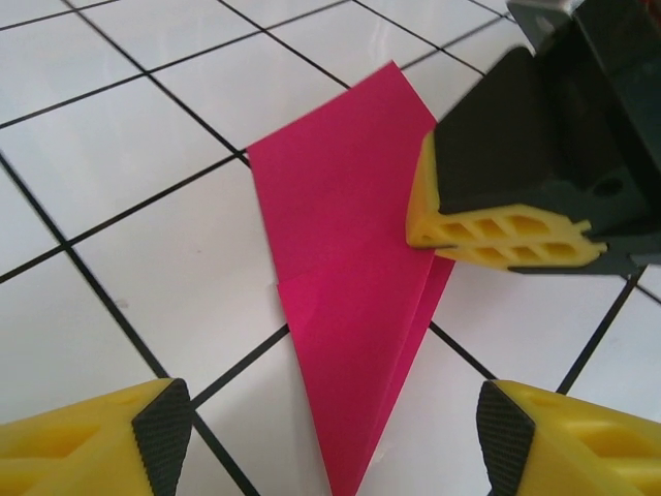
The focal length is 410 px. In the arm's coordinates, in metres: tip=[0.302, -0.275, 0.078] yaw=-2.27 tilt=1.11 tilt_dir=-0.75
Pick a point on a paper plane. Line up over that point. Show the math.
Paper plane: pixel (346, 269)
Where the gripper would land: (312, 457)
Offset right in the picture ≈ 0.012 m
Offset up in the picture ≈ 0.077 m
Picture right, in the arm's axes = (cos(yaw), sin(yaw)) = (cos(-2.27), sin(-2.27)) = (-0.644, -0.765)
Picture up, in the arm's axes = (-sin(yaw), cos(yaw)) = (0.765, -0.644)
Move = offset right × picture right + offset up × picture up = 0.012 × (-0.644, -0.765) + 0.077 × (0.765, -0.644) = (0.051, -0.059) m
Target = tip + move = (0.302, -0.275) + (0.051, -0.059) = (0.353, -0.334) m
Distance to move = √(0.051² + (-0.059)²) = 0.078 m
Lined up to begin with (within 0.02 m)? 0.078 ≥ 0.02, so no
